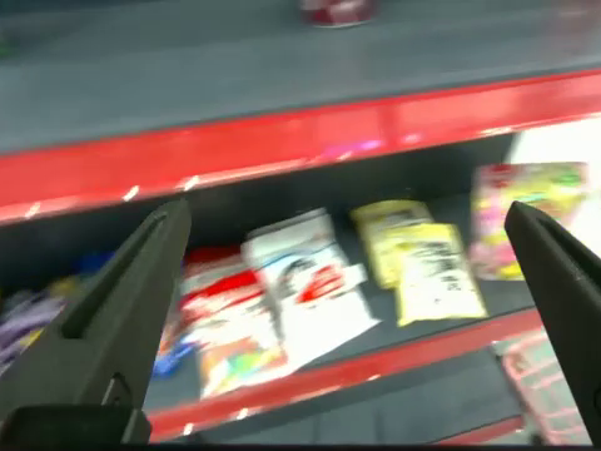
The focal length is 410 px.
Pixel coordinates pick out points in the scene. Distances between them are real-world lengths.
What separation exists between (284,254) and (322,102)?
1.315ft

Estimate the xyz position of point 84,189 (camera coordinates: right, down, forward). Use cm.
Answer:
(-14.6, -2.4, 28.1)

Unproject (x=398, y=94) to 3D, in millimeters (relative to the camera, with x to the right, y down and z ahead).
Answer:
(73, -97, 301)

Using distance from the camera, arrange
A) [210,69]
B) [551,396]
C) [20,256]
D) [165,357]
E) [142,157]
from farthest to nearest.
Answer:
[551,396] → [20,256] → [165,357] → [210,69] → [142,157]

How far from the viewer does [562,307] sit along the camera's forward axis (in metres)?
0.097

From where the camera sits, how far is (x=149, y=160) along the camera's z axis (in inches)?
11.18

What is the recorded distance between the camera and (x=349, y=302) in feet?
2.066

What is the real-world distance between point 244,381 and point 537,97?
0.493 metres

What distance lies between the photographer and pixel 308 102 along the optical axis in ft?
0.970

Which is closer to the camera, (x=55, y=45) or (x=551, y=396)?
(x=55, y=45)

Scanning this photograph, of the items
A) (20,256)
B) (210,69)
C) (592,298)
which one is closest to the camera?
(592,298)

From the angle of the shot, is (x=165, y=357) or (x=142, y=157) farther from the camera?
(x=165, y=357)

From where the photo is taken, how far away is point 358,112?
0.975ft

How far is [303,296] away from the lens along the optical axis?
0.628 meters

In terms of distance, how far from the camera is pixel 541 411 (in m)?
0.886

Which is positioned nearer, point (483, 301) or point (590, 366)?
point (590, 366)

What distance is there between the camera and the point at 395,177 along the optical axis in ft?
2.526

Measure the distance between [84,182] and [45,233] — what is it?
0.481 metres

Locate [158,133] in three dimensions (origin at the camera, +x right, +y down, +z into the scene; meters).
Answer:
(-0.096, -0.062, 0.281)

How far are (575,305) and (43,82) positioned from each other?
0.402 meters

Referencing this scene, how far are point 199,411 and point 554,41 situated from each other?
0.601 meters

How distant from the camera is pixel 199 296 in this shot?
635mm

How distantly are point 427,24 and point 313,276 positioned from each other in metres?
0.387
